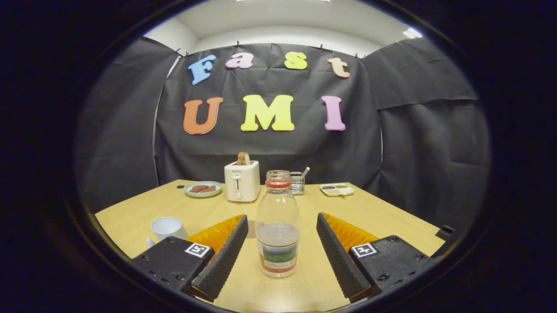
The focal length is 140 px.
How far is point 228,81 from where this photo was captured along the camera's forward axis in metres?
0.83

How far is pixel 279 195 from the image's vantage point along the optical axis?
165 mm

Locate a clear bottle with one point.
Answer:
(277, 226)

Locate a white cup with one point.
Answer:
[166,227]

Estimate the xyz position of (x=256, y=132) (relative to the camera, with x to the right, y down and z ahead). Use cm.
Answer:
(-16.3, -20.8, 84.5)

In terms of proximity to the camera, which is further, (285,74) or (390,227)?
(285,74)

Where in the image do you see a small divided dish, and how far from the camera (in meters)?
(337, 189), 0.653 meters

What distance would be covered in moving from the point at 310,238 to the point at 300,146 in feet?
2.10

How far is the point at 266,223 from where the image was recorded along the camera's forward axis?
15.6 cm

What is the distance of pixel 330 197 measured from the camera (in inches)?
23.13

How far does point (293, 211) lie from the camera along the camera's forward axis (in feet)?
0.53

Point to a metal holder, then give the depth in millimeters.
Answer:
[297, 182], 640 millimeters

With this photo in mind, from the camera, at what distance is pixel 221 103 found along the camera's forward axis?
0.83 meters

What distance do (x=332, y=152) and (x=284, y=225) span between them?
31.87 inches

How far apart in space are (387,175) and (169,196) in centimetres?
133.8

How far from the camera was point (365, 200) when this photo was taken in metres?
0.53

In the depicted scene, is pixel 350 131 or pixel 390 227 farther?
pixel 350 131

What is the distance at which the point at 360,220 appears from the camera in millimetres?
377

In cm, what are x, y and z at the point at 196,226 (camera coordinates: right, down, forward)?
(-24.4, 20.9, 30.7)

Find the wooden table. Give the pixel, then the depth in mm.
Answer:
(382, 213), 393 mm

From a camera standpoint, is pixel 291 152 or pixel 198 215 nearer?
pixel 198 215

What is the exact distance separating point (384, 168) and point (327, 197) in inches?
26.06

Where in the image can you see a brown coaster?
[250, 229]
